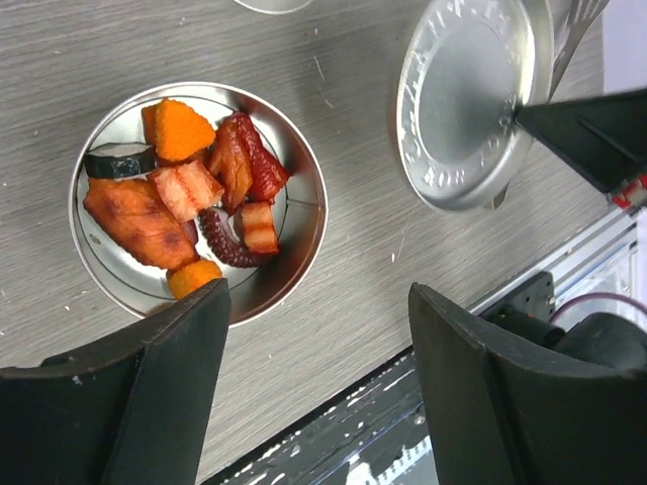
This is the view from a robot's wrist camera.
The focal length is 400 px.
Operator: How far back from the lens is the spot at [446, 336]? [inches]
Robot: 4.1
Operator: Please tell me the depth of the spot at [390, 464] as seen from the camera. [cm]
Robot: 40.5
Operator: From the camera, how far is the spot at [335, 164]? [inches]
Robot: 12.4
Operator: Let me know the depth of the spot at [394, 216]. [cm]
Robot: 35.3
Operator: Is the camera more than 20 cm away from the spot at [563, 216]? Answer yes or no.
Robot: Yes
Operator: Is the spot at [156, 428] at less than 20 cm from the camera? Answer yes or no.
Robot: Yes
